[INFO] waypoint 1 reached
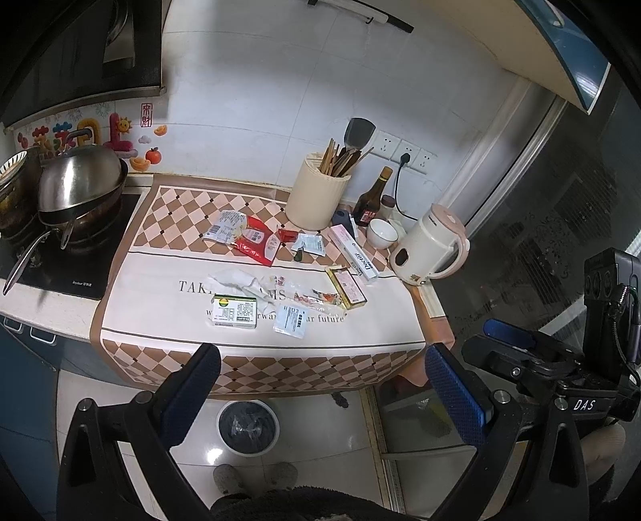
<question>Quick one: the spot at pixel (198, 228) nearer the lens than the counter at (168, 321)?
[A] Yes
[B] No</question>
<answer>[B]</answer>
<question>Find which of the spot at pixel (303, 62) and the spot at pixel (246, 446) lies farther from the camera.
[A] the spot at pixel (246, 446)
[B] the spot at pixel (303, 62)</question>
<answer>[A]</answer>
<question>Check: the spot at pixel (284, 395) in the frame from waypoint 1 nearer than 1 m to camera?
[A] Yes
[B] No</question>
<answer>[A]</answer>
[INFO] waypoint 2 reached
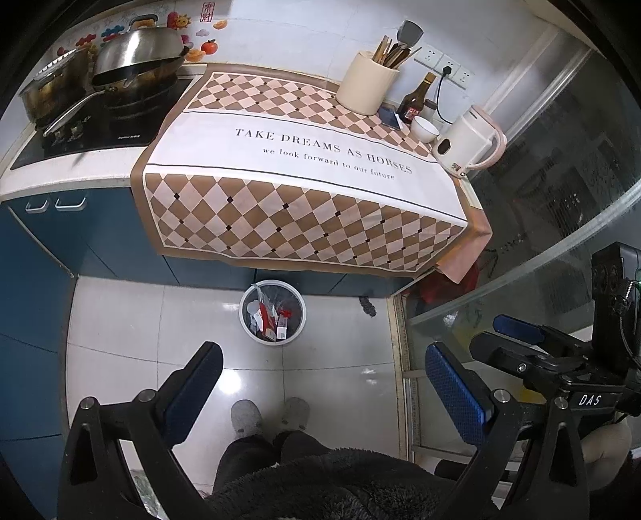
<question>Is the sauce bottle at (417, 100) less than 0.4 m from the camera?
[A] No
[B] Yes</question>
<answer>[A]</answer>
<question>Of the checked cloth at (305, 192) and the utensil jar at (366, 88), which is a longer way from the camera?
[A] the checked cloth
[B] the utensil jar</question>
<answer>[B]</answer>
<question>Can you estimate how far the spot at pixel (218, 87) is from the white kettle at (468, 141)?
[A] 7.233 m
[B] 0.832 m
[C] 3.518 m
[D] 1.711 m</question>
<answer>[B]</answer>
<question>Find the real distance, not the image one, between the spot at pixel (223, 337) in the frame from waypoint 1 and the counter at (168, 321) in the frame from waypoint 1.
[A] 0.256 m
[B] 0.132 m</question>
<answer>[B]</answer>
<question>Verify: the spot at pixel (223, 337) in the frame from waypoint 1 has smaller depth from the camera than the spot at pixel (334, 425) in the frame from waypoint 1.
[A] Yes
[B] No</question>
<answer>[A]</answer>
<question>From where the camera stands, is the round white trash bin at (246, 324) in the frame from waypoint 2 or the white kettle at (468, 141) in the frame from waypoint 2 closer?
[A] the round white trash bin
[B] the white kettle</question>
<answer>[B]</answer>
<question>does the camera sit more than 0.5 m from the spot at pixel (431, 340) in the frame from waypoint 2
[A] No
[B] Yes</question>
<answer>[B]</answer>
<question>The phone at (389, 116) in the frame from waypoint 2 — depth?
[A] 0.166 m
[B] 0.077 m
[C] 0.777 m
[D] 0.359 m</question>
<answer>[C]</answer>
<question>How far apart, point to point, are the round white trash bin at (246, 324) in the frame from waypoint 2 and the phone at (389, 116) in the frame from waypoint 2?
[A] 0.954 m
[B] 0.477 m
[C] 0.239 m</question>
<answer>[A]</answer>
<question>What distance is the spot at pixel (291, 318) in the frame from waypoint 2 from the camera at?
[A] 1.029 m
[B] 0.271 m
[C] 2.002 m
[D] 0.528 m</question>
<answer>[A]</answer>
